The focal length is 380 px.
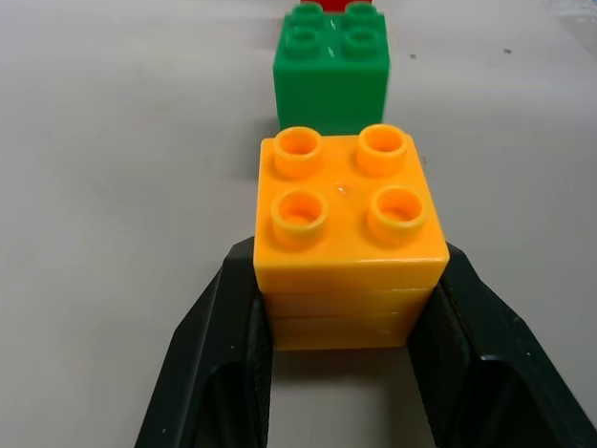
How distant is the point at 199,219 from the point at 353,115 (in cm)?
6.0

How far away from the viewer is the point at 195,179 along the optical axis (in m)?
0.137

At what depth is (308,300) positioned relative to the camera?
2.80 inches

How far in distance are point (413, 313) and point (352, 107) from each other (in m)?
0.066

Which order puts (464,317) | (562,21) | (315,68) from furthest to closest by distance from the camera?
(562,21) > (315,68) > (464,317)

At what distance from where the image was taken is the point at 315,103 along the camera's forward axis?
0.371ft

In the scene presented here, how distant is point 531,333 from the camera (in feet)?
0.201

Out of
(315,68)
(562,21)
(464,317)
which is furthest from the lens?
(562,21)

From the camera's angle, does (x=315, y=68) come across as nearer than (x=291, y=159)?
No

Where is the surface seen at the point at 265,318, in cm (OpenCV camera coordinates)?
(-0.6, 1.8, 7.2)

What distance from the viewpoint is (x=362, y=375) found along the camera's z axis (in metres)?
0.082

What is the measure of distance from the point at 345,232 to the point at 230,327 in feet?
0.083

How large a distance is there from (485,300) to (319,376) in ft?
0.127

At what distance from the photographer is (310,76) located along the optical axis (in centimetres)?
10.6

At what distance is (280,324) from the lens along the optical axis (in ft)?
0.255

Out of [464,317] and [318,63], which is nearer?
[464,317]

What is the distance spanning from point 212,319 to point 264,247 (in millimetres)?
15

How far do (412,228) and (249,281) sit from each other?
31 millimetres

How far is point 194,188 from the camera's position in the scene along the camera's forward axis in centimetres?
13.4

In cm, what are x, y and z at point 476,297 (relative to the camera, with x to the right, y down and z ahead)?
(3.1, 1.3, 6.5)

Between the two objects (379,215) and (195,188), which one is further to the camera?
(195,188)

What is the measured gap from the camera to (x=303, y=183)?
76 millimetres

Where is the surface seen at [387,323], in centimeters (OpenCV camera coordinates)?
(1.9, 2.1, 7.9)
